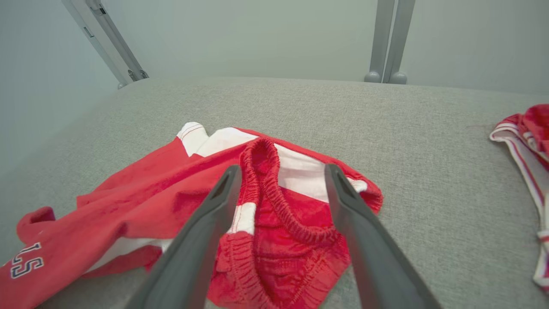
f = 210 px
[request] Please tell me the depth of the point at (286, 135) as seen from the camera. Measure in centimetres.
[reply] 25.8 centimetres.
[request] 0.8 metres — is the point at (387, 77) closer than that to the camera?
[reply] Yes.
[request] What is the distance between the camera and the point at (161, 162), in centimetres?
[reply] 26.0 centimetres.
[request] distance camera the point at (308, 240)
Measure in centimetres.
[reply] 14.4 centimetres.
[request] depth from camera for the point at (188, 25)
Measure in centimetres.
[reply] 69.3 centimetres.
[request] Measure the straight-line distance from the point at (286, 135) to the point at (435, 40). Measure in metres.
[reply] 0.466 metres.
